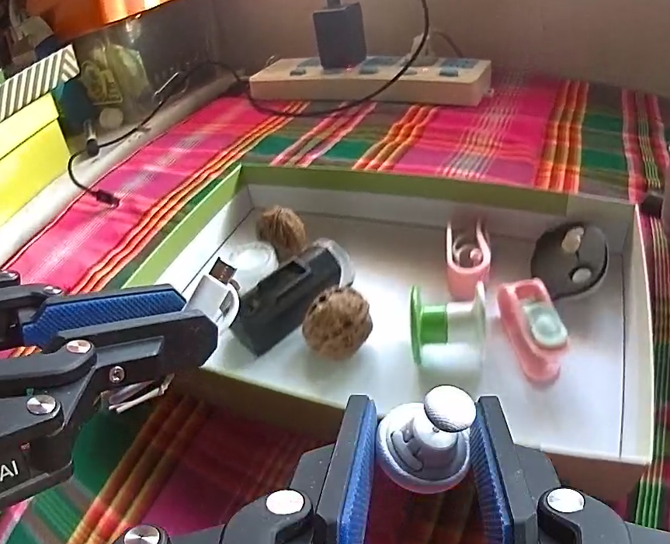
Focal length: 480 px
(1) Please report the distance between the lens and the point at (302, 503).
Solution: Approximately 79 millimeters.
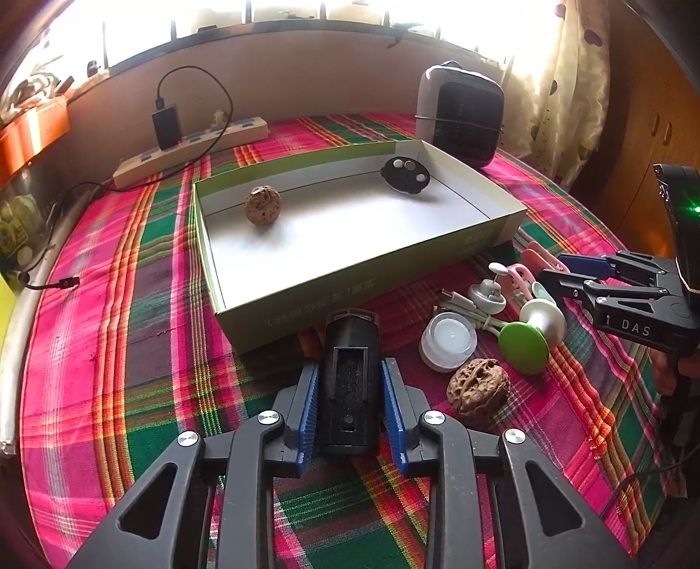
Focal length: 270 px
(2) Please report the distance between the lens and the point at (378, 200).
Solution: Approximately 228 millimeters.
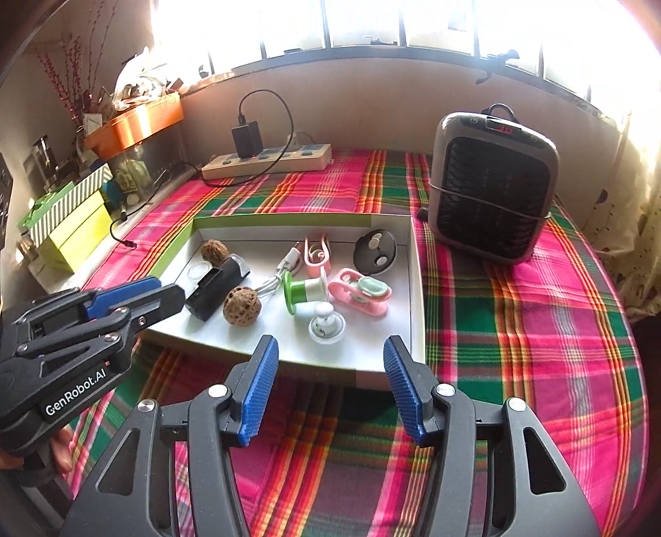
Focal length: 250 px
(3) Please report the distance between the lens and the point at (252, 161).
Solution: Approximately 413 millimeters.
